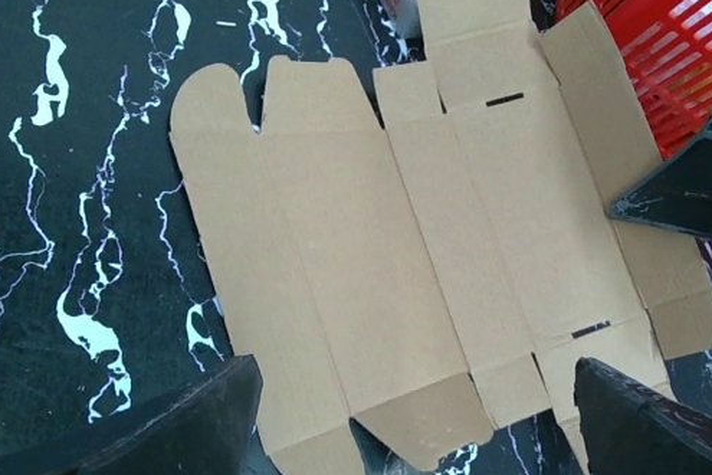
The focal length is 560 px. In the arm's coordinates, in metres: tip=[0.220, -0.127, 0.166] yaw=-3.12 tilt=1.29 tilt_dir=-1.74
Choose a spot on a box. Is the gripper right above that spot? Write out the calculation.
Box: pixel (404, 12)
Where the gripper would land: (240, 433)
Error right in the picture ≈ 0.076 m
Error up in the picture ≈ 0.301 m
Picture right, in the arm's axes = (cos(yaw), sin(yaw)) = (cos(-3.12), sin(-3.12)) = (-1.000, -0.022)
Picture up, in the arm's axes = (-sin(yaw), cos(yaw)) = (0.022, -1.000)
Move = error right · picture right + error up · picture up = 0.076 · (-1.000, -0.022) + 0.301 · (0.022, -1.000) = (-0.069, -0.303) m
New position = tip + move = (0.220, -0.127) + (-0.069, -0.303) = (0.151, -0.430) m
Length of the move = √((-0.069)² + (-0.303)²) = 0.311 m
Lined up (within 0.02 m)? 0.311 ≥ 0.02, so no
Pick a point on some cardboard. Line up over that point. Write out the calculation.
Cardboard: pixel (420, 274)
Where the gripper would land: (240, 433)
Error right in the picture ≈ 0.101 m
Error up in the picture ≈ 0.108 m
Picture right, in the arm's axes = (cos(yaw), sin(yaw)) = (cos(-3.12), sin(-3.12)) = (-1.000, -0.022)
Picture up, in the arm's axes = (-sin(yaw), cos(yaw)) = (0.022, -1.000)
Move = error right · picture right + error up · picture up = 0.101 · (-1.000, -0.022) + 0.108 · (0.022, -1.000) = (-0.099, -0.110) m
New position = tip + move = (0.220, -0.127) + (-0.099, -0.110) = (0.121, -0.237) m
Length of the move = √((-0.099)² + (-0.110)²) = 0.148 m
Lined up to begin with (within 0.02 m)? 0.148 ≥ 0.02, so no
